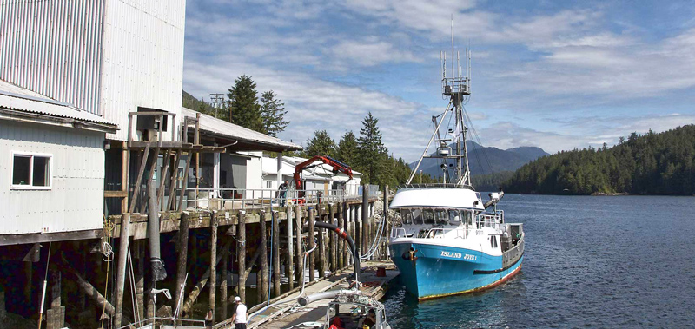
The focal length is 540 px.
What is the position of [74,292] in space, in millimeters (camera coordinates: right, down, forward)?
(-11046, 5163, 21719)

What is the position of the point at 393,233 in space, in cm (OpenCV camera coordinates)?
(270, 407, 3186)

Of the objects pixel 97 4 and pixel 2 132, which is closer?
pixel 2 132

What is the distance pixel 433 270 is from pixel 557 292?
36.5 ft

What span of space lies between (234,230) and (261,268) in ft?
9.42

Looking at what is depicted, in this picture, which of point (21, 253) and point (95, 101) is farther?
point (95, 101)

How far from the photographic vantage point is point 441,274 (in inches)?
1161

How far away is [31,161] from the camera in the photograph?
15875mm

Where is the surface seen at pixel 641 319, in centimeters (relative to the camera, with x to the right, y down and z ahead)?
(1552, 820, 2834)

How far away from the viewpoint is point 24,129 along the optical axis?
1573 centimetres

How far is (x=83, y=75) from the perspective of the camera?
1933cm

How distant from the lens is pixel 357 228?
41.1 meters

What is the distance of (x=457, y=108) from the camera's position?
3725cm

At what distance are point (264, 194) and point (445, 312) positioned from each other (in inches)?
812

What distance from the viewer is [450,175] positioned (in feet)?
119

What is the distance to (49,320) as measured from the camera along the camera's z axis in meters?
17.4

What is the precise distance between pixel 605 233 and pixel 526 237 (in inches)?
524

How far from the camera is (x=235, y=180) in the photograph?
3550cm

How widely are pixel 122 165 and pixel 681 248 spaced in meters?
56.3

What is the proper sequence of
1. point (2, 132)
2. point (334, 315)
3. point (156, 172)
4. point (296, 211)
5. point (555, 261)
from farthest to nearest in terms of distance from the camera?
1. point (555, 261)
2. point (296, 211)
3. point (156, 172)
4. point (334, 315)
5. point (2, 132)

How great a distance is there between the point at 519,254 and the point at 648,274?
10.1 m

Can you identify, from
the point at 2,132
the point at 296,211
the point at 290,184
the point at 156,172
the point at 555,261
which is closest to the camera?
the point at 2,132

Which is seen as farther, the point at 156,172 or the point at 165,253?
the point at 165,253
